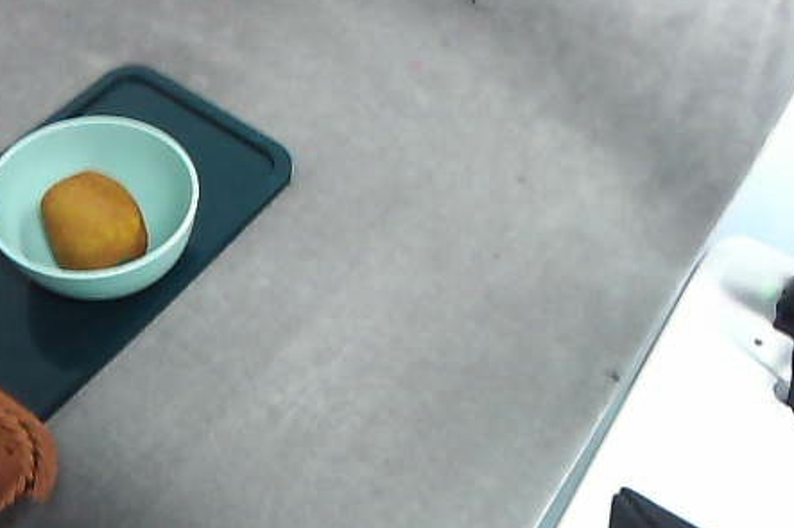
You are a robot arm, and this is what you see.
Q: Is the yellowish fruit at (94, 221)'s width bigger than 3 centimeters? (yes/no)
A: yes
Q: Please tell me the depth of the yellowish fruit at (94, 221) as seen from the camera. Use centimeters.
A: The camera is 47 centimeters from the yellowish fruit at (94, 221).
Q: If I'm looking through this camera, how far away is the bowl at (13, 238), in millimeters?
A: Estimated at 484 millimeters.
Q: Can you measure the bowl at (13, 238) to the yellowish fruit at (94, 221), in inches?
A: ~2 inches
